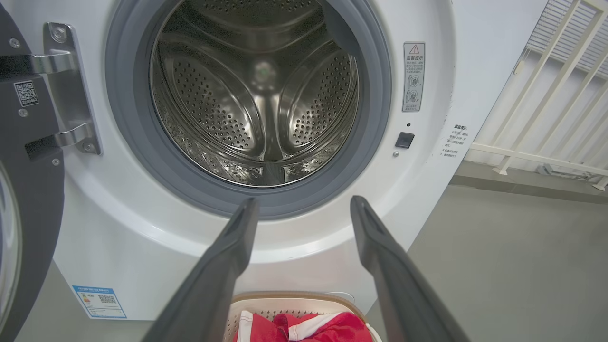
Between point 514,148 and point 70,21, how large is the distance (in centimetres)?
211.0

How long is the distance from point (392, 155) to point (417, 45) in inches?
5.81

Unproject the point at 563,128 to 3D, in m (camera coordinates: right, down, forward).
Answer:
(1.700, -0.367, 1.447)

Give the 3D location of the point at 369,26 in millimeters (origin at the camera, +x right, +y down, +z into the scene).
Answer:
(70, -177, 253)

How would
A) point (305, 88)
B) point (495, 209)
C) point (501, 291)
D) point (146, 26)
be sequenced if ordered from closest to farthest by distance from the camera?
1. point (146, 26)
2. point (305, 88)
3. point (501, 291)
4. point (495, 209)

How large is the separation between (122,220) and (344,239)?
35.0 centimetres

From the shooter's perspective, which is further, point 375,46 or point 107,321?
point 107,321

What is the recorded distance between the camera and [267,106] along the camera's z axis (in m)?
0.649

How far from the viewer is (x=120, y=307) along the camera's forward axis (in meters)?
0.436

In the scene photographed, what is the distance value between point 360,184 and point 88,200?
395 millimetres

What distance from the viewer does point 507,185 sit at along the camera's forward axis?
1.510 metres

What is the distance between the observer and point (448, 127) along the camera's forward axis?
0.316m

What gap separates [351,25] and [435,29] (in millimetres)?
100

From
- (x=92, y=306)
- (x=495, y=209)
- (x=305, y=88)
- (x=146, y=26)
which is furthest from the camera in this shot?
(x=495, y=209)

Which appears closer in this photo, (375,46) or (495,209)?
(375,46)

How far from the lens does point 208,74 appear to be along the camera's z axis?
592 mm

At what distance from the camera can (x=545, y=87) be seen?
1.317m

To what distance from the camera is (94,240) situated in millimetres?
337

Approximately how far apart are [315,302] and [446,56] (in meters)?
0.473

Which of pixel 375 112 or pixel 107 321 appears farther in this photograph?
pixel 107 321

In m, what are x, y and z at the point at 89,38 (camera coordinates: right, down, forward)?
(-0.230, -0.154, 0.224)

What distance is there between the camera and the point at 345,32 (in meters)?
0.275

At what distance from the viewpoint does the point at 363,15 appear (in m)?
0.247
